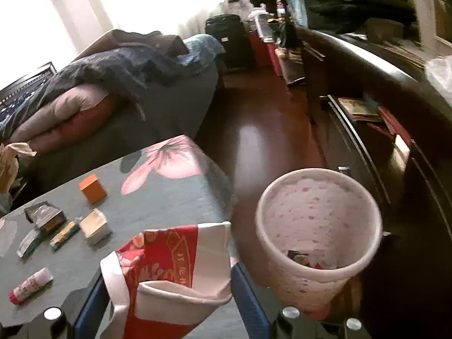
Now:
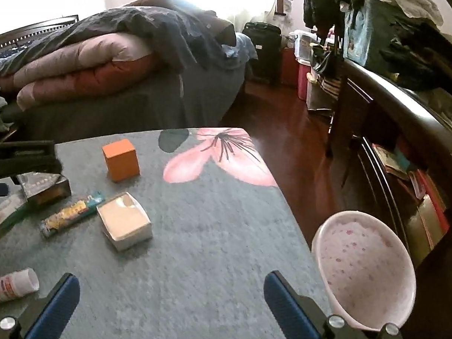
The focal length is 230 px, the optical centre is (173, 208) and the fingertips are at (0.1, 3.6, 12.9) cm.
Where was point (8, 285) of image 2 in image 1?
[34, 280]
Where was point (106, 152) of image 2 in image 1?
[81, 186]
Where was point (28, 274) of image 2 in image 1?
[44, 270]
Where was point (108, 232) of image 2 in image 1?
[85, 236]
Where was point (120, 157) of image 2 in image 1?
[89, 187]
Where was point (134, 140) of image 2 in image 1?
[105, 171]
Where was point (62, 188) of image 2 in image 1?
[60, 217]
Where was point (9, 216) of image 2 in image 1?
[31, 243]
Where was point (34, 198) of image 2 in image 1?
[43, 228]
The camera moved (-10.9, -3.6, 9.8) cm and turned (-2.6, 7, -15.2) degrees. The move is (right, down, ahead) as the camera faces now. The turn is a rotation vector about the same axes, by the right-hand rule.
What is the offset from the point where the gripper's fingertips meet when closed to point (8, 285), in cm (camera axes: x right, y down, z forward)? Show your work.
In image 1: (34, 280)
Lens distortion: too large to triangulate
Estimated depth ≈ 15.3 cm
Right of the camera ≈ -14.3 cm
Down from the camera ≈ 6.7 cm
Offset = (right, down, depth) − fingertips = (-14.3, 6.7, 15.3) − (0.1, 3.6, 12.9) = (-14.4, 3.1, 2.4) cm
Between the fingers? no
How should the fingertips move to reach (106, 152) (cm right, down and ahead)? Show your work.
In image 1: (81, 186)
Lens distortion: too large to triangulate
Estimated depth ≈ 25.6 cm
Right of the camera ≈ -7.9 cm
Down from the camera ≈ -6.6 cm
Offset = (right, down, depth) − fingertips = (-7.9, -6.6, 25.6) − (0.1, 3.6, 12.9) = (-8.0, -10.2, 12.7) cm
Between the fingers? no
